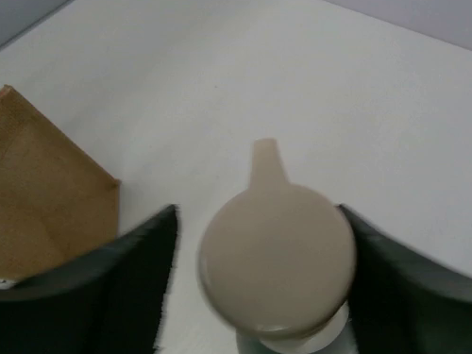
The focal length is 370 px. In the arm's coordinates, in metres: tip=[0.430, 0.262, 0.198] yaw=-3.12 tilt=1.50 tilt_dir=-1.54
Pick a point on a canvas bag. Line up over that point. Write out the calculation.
Canvas bag: at (42, 202)
Where the gripper would land: (255, 212)
Error right in the image ≈ -0.177 m
Error up in the image ≈ 0.069 m
Image right, in the arm's axes = (cos(yaw), sin(yaw)) = (cos(-3.12), sin(-3.12)) = (-1.000, -0.022)
Image up, in the arm's axes = (-sin(yaw), cos(yaw)) = (0.022, -1.000)
Move = error right × image right + error up × image up = -0.177 × (-1.000, -0.022) + 0.069 × (0.022, -1.000) = (0.179, -0.065) m
Goal = tip + move = (0.430, 0.262) + (0.179, -0.065) = (0.609, 0.197) m
Distance to move = √(0.179² + (-0.065)²) = 0.190 m
Already lined up (within 0.02 m)? 0.190 ≥ 0.02, so no
